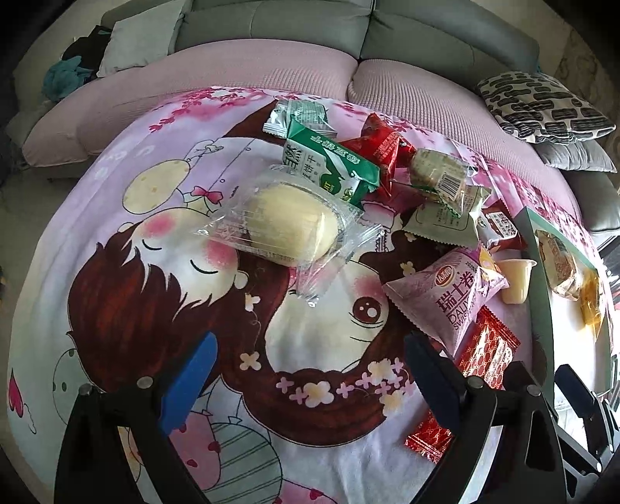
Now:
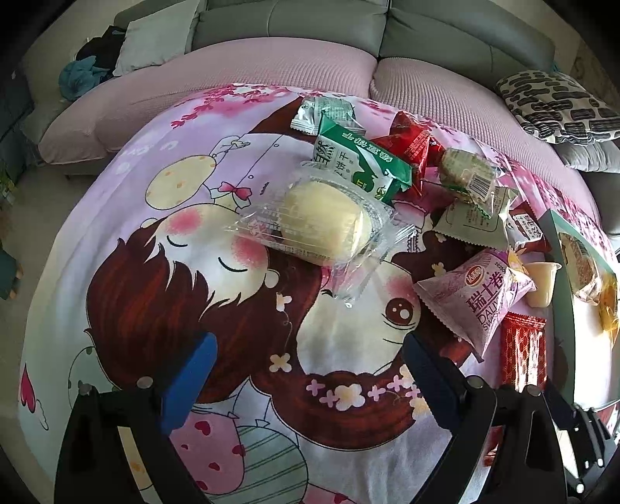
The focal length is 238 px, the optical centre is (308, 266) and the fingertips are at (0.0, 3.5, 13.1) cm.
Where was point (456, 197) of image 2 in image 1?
[426, 197]
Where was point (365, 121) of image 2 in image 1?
[337, 123]
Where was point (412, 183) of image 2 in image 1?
[381, 184]
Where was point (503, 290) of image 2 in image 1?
[474, 289]
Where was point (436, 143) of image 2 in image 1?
[406, 144]
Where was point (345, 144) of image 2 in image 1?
[313, 147]
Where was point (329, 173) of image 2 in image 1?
[297, 176]
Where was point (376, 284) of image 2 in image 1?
[344, 284]
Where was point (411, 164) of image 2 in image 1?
[379, 166]
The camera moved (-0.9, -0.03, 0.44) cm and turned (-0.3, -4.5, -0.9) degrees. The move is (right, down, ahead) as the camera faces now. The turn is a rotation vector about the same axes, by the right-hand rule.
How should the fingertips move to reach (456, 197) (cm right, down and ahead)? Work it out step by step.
Match in image 1: (426, 197)
Lens distortion: too large to triangulate
Estimated depth ≈ 16.6 cm
Right of the camera ≈ 12.3 cm
Down from the camera ≈ -5.8 cm
Offset = (right, down, depth) - fingertips = (12.3, -5.8, 16.6) - (0.0, 3.5, 13.1) = (12.3, -9.3, 3.5) cm
Would closing now pinch that exact spot? no
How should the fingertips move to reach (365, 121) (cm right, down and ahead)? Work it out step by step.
Match in image 1: (337, 123)
Lens distortion: too large to triangulate
Estimated depth ≈ 23.2 cm
Right of the camera ≈ 6.5 cm
Down from the camera ≈ -16.7 cm
Offset = (right, down, depth) - fingertips = (6.5, -16.7, 23.2) - (0.0, 3.5, 13.1) = (6.5, -20.2, 10.1) cm
Would closing now pinch that exact spot? no
